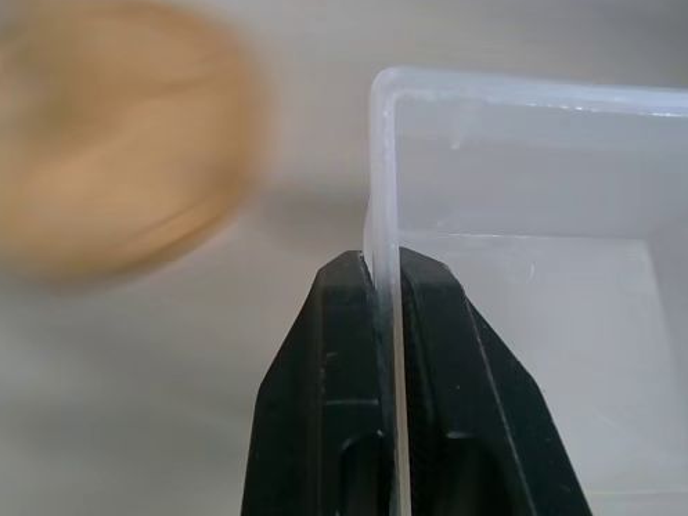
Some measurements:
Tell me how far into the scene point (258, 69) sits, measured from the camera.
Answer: It's about 22.2 centimetres away.
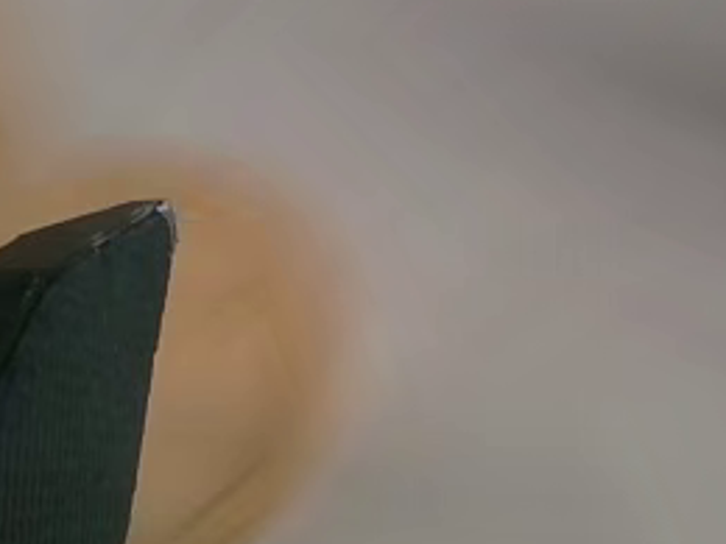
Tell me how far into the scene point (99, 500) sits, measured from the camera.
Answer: It's about 8.4 centimetres away.
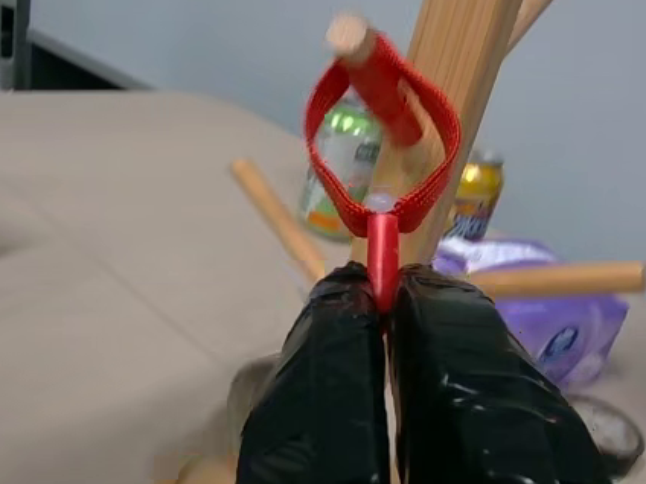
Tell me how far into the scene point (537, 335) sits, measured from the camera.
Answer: It's about 35.2 centimetres away.
